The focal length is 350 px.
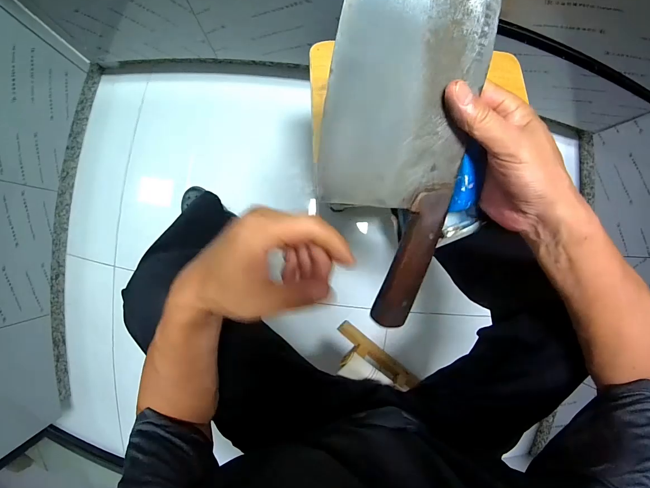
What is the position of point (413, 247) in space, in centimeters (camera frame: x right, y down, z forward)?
(6.5, 0.3, 25.0)

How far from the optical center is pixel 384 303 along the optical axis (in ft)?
0.90

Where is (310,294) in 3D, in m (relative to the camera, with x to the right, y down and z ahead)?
(-0.011, 0.037, 0.253)

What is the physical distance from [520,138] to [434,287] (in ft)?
2.46

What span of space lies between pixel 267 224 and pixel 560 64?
69.1cm

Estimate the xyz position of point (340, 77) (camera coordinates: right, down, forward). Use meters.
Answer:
(0.009, -0.099, 0.188)

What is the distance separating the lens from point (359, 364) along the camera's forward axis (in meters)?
0.60

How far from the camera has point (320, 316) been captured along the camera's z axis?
86.4 centimetres

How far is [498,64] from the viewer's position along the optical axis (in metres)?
0.47

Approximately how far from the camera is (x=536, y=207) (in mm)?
207

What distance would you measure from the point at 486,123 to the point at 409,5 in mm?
91

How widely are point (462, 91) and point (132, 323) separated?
0.45 meters

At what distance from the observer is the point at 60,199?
0.85 metres

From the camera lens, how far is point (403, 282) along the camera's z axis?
262mm

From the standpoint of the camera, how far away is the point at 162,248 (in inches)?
17.96

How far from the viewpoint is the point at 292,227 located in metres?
0.25

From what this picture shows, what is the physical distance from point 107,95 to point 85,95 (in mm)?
81
